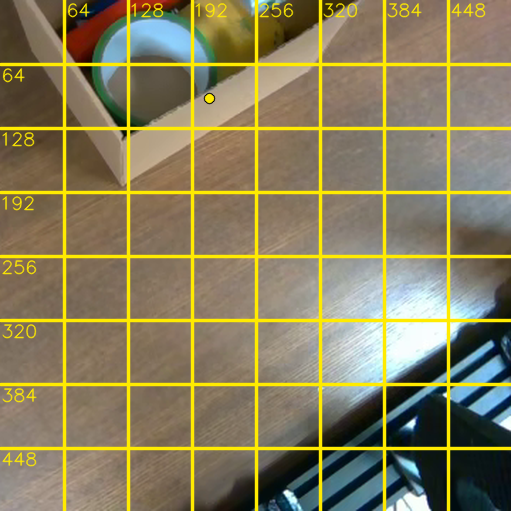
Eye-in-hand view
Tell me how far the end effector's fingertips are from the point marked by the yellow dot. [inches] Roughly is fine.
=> 9 inches
